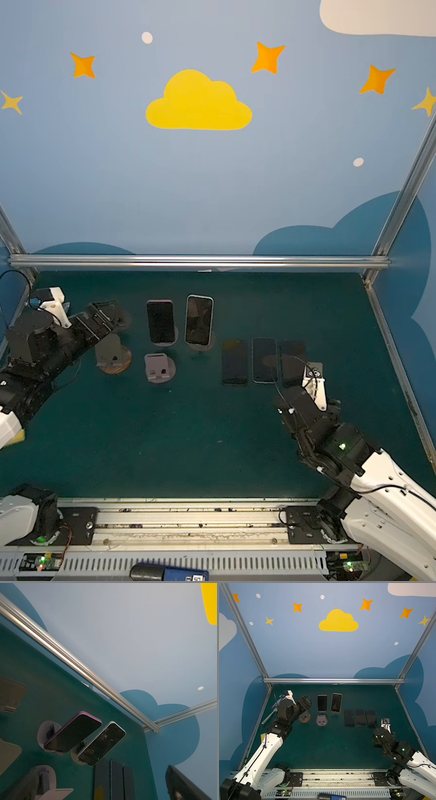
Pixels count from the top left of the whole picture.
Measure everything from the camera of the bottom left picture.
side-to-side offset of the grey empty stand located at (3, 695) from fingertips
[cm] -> left by 19.8 centimetres
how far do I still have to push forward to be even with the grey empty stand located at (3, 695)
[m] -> 0.177 metres
